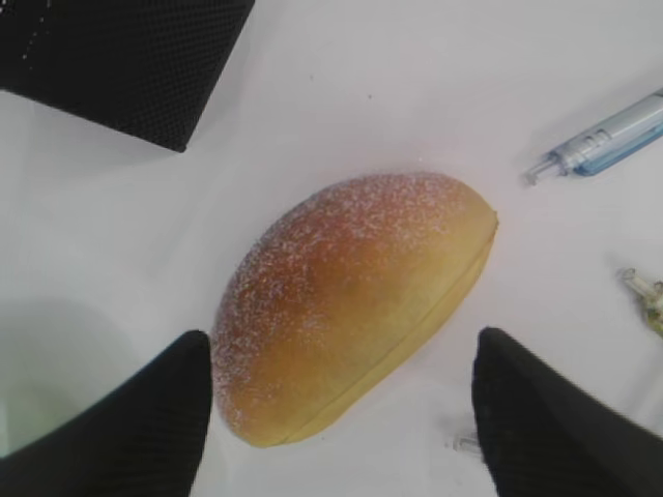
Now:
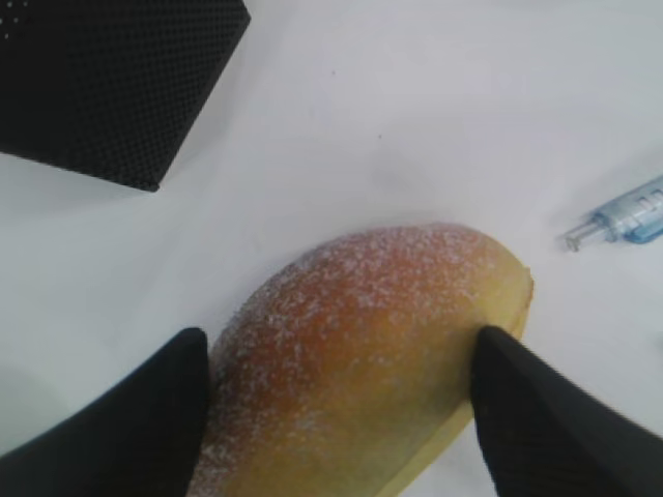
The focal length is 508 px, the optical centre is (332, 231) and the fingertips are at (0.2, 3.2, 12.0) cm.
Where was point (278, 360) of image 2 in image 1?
[290, 276]
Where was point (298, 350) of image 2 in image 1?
[305, 269]
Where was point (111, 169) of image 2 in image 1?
[149, 131]
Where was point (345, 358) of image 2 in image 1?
[341, 276]
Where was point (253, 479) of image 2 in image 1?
[271, 362]
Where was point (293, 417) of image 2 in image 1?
[301, 318]
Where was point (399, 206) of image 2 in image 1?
[387, 155]
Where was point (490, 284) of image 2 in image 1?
[459, 222]
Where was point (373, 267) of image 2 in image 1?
[365, 207]
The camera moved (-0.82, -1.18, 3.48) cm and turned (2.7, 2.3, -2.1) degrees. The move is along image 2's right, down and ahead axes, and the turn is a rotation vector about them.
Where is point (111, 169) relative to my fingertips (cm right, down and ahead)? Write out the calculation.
Match in image 1: (149, 131)
Lens distortion: small
Corrected for the turn = (149, 131) rotated by (-2.7, -2.3, 2.1) degrees = (131, 147)
Shift in y = 147 - 169 = -22 px
Pixels from centre = 147 - 231 = -84 px
Depth = (focal length × move down - pixels from centre × move ahead) / shift = (508 × (-1.18) - (-84) × 3.48) / (-22) = (-599.44 - (-292.32)) / (-22) = -307.12 / (-22) = 14.0 cm
Right of the camera = (x - centre x) × depth / focal length = (111 - 332) × 14.0 / 508 = -6.1 cm
Down from the camera = (y - centre y) × depth / focal length = (169 - 231) × 14.0 / 508 = -1.7 cm
From the fingertips = (right, down, depth) - fingertips = (-6.1, -1.7, 14.0) - (0.2, 3.2, 12.0) = (-6.3, -4.9, 2.0) cm
Between the fingers? no
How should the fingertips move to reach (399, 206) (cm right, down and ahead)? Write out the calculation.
Match in image 1: (387, 155)
Lens distortion: small
Corrected for the turn = (387, 155) rotated by (-2.7, -2.3, 2.1) degrees = (368, 181)
Shift in x = 368 - 399 = -31 px
Pixels from centre = 368 - 332 = 36 px
Depth = (focal length × move right - pixels from centre × move ahead) / shift = (508 × (-0.82) - 36 × 3.48) / (-31) = (-416.56 - 125.28) / (-31) = -541.84 / (-31) = 17.5 cm
Right of the camera = (x - centre x) × depth / focal length = (399 - 332) × 17.5 / 508 = 2.3 cm
Down from the camera = (y - centre y) × depth / focal length = (206 - 231) × 17.5 / 508 = -0.9 cm
From the fingertips = (right, down, depth) - fingertips = (2.3, -0.9, 17.5) - (0.2, 3.2, 12.0) = (2.1, -4.1, 5.5) cm
Between the fingers? no
